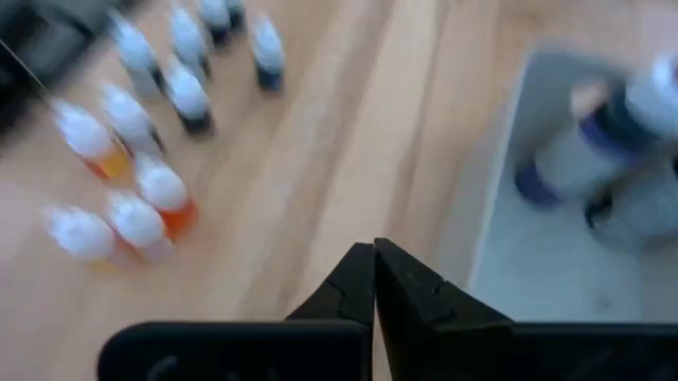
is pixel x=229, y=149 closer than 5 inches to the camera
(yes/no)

No.

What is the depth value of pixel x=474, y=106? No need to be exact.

Looks like 10 inches.

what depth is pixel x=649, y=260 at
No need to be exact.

About 8 inches from the camera.

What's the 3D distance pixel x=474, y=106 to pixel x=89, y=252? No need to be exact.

It comes to 10 inches.

